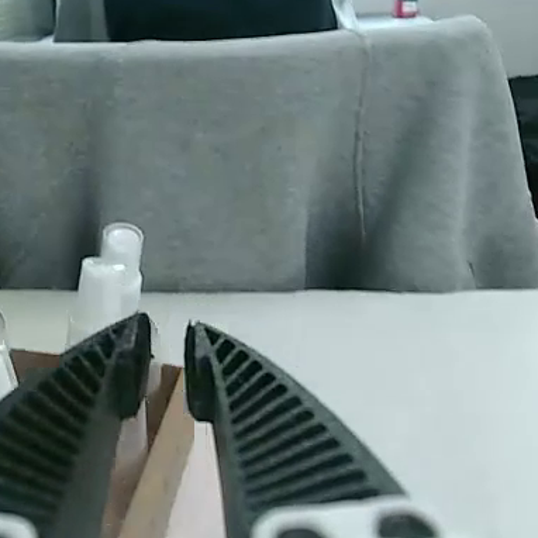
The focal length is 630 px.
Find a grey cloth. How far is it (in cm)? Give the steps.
Pixel: (211, 148)
Edges: (223, 41), (234, 288)
Size in pixels = √((234 − 223)² + (288 − 41)²) = 247 px
True size ≈ 19.6 cm
Distance from the camera = focal length × true size ÷ size in pixels = 630 × 19.6 ÷ 247 = 50.0 cm
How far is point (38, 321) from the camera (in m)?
0.510
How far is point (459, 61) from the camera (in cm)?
43.9
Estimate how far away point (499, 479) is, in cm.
35.0
